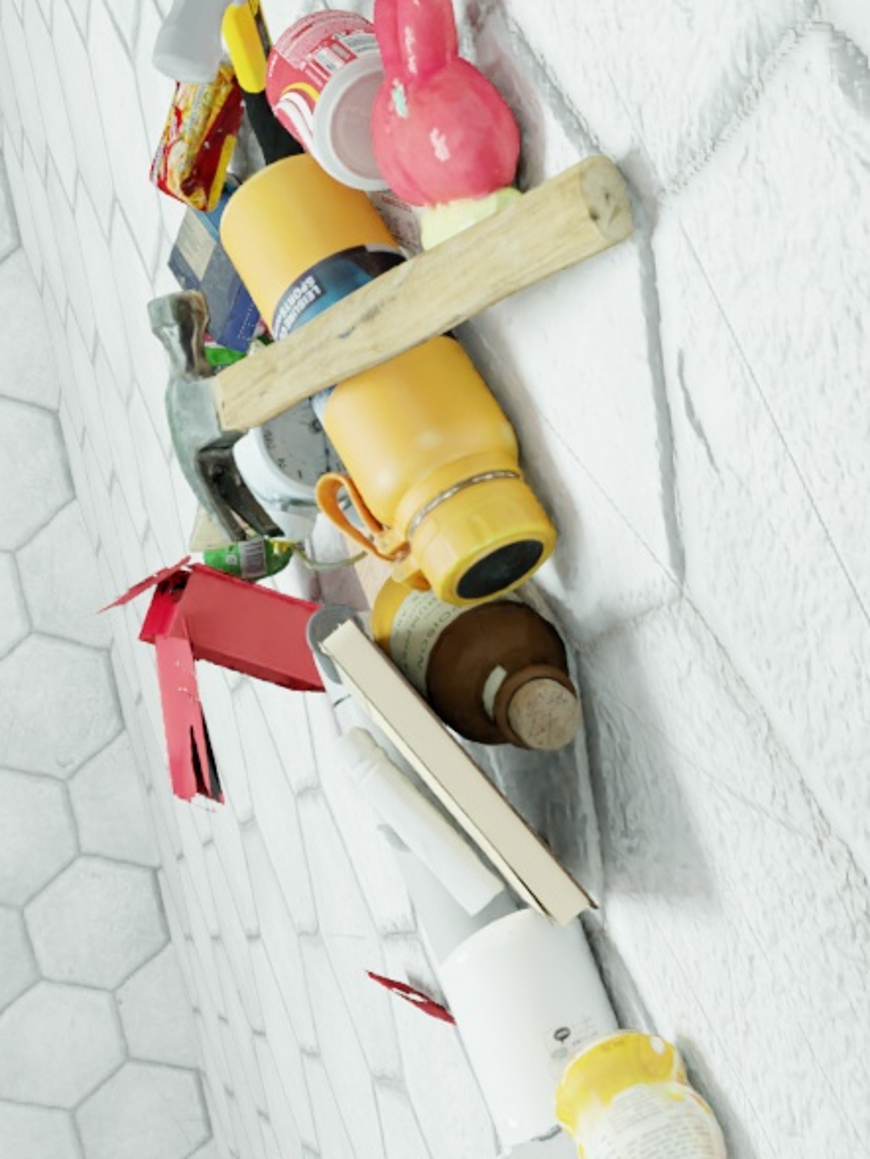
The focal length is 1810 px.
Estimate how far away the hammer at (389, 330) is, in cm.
77.4
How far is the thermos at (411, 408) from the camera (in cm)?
85.9
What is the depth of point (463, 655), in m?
0.810
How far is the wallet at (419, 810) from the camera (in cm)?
94.8
